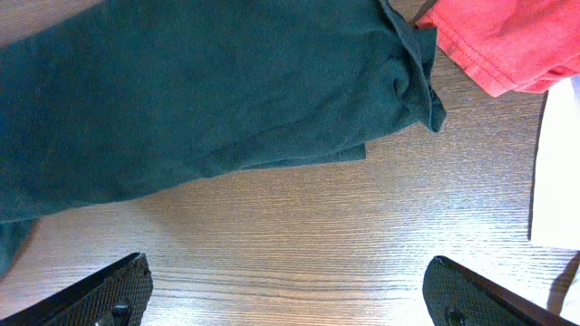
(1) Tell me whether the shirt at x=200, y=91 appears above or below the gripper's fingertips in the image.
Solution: above
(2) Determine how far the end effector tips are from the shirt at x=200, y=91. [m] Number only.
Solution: 0.216
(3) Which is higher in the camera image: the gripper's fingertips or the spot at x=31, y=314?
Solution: the gripper's fingertips
